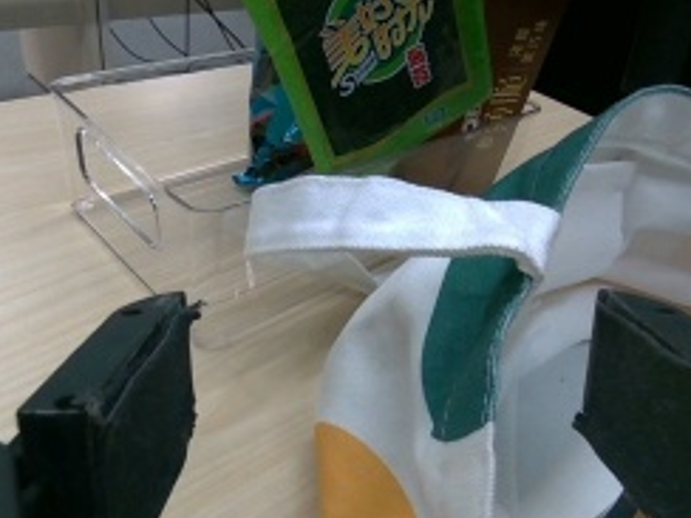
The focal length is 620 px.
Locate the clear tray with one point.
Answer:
(126,185)

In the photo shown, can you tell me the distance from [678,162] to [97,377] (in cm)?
27.9

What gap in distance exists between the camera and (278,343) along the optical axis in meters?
0.306

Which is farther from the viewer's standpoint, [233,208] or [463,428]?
[233,208]

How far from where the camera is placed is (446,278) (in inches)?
7.84

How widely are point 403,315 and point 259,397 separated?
104 millimetres

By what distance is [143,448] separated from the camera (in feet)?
0.255

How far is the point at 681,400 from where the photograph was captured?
0.078 m

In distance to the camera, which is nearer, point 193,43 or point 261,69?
point 261,69

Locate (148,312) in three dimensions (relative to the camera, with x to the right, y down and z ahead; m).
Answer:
(-0.029, 0.008, 0.091)

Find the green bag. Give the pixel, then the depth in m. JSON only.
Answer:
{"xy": [380, 32], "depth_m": 0.302}

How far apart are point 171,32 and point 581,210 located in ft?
6.235

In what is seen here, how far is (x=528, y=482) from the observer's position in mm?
254

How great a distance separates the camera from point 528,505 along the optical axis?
247 mm

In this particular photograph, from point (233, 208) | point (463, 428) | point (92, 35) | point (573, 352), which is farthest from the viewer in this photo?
point (92, 35)

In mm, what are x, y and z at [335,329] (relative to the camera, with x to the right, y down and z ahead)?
(-5, 37, 321)

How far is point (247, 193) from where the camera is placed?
1.360 feet

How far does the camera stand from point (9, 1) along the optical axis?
1523mm

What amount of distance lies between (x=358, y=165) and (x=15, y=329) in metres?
0.188
